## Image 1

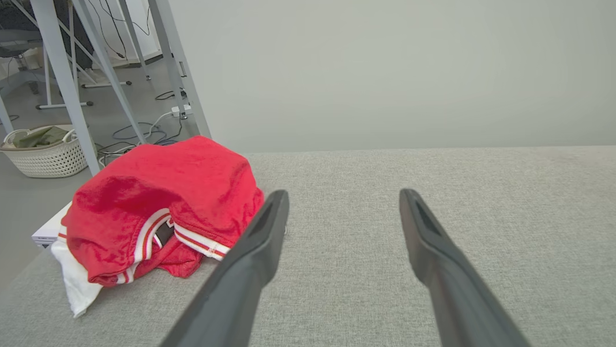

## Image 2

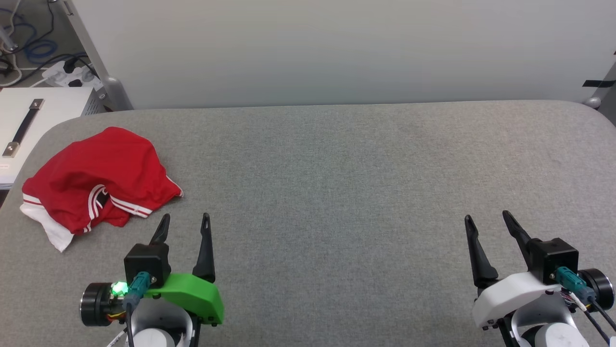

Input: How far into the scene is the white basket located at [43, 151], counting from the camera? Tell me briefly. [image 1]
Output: It's about 100.5 centimetres away.
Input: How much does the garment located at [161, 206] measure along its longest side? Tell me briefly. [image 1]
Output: 23.1 centimetres, roughly.
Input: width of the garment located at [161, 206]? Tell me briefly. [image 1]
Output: I'd put it at 13.3 centimetres.
